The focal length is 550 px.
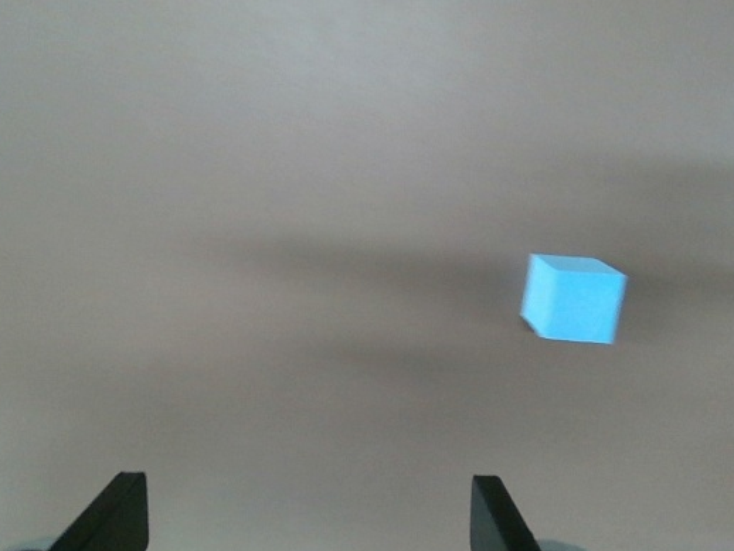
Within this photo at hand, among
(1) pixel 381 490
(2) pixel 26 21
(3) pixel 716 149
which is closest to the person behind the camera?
(2) pixel 26 21

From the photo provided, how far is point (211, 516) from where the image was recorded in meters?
0.56

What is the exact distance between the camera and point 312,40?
44.8cm

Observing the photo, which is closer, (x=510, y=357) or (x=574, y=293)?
(x=574, y=293)

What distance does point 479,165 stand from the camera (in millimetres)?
478

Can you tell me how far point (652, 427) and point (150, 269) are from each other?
50.5cm

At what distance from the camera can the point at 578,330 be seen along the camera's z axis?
0.45 metres

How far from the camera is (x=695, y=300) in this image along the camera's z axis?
514mm

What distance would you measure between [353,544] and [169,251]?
35.7 cm

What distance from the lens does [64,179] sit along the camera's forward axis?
1.549 feet

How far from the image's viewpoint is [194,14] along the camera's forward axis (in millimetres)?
441

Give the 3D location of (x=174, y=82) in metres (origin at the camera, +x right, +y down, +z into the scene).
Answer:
(-0.161, -0.162, 0.454)

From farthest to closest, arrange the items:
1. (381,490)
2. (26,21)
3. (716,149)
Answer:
(381,490) → (716,149) → (26,21)

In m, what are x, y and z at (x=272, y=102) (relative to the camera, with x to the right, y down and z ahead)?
(-0.080, -0.146, 0.460)

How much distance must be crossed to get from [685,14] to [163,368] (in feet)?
1.79

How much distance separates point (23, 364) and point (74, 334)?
6.3 cm

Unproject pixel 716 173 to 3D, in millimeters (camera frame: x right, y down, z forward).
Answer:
(301, -88, 482)

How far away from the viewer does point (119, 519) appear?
0.427ft

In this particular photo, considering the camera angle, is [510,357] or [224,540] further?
[224,540]

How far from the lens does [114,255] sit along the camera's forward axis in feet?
1.61

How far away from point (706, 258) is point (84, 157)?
560 millimetres

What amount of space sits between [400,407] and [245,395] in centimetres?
15.0

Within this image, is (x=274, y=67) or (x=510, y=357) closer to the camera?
(x=274, y=67)
